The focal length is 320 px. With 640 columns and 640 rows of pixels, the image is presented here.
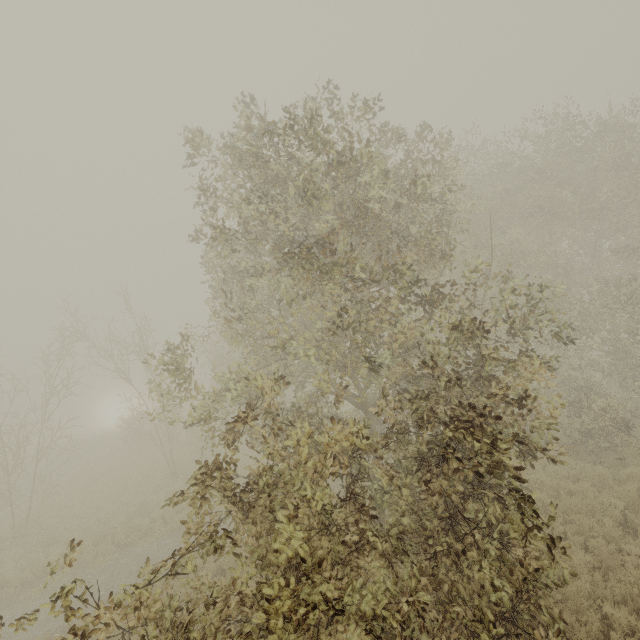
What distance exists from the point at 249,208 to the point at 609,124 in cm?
1852

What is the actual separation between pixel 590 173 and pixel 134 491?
2811 centimetres

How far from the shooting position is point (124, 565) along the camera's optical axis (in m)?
11.6

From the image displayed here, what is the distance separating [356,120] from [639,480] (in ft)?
47.0

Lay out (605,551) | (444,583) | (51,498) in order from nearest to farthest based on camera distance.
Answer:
1. (444,583)
2. (605,551)
3. (51,498)

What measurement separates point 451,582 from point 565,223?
53.0 feet

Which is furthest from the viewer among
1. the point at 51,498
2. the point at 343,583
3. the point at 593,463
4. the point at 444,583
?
the point at 51,498

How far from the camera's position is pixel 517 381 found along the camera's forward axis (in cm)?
574

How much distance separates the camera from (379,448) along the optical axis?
515 centimetres

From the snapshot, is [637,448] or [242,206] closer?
[242,206]

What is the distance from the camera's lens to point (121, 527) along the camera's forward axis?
13367mm

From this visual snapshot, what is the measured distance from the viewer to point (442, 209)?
8.31 metres

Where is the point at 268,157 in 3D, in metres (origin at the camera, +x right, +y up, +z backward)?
(-0.97, 3.06, -6.02)

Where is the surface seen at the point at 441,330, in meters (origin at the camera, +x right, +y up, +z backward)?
(2.21, -0.19, -5.82)

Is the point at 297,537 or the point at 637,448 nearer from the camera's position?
the point at 297,537

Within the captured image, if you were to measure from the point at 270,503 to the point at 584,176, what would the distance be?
19.7 m

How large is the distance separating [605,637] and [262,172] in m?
11.5

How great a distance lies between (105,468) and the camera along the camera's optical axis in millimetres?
22359

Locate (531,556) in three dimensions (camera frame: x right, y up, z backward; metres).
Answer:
(3.05, -3.42, -4.62)

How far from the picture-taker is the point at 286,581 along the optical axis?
365 cm

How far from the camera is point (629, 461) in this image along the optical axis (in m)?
11.5

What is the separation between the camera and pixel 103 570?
37.8 feet

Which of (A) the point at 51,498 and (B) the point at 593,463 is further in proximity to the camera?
(A) the point at 51,498
